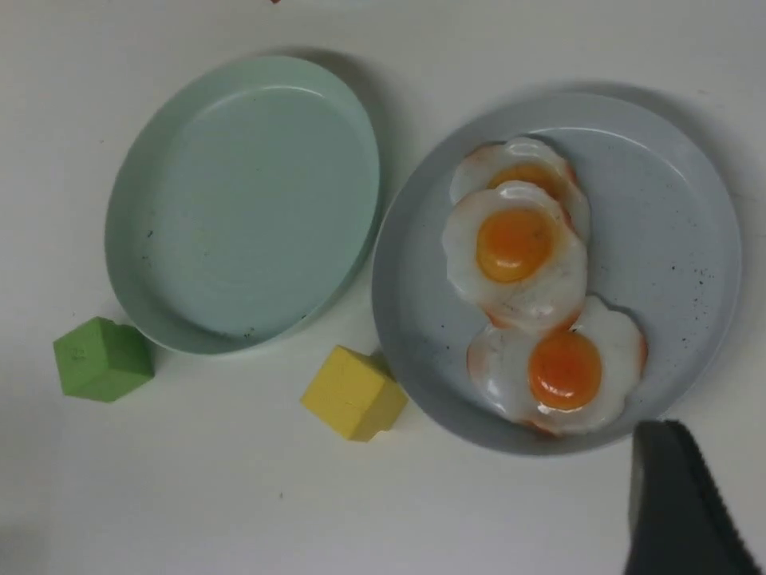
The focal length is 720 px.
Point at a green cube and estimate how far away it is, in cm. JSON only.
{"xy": [101, 359], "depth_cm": 40.9}
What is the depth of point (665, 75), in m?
0.385
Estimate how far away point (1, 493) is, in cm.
45.3
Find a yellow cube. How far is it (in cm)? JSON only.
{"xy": [353, 391], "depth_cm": 35.4}
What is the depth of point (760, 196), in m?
0.353
